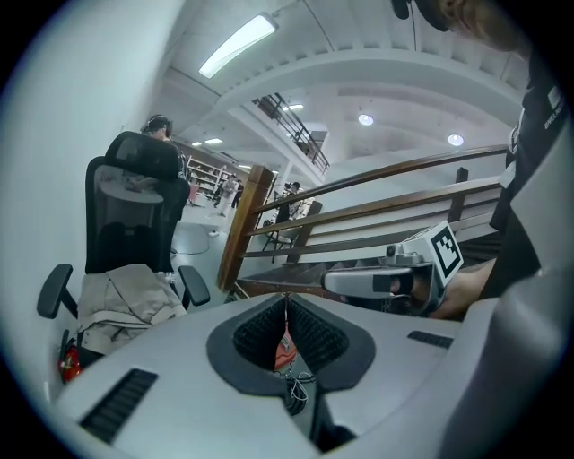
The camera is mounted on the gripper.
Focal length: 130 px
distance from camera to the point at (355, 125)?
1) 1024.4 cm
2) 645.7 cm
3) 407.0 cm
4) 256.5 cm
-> 3
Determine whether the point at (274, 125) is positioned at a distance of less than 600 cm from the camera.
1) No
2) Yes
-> 2
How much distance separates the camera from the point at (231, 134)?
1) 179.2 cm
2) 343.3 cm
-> 2
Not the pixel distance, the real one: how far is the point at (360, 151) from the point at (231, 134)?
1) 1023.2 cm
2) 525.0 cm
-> 2
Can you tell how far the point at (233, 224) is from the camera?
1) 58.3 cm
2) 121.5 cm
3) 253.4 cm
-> 2
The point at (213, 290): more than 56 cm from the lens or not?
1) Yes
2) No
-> 1
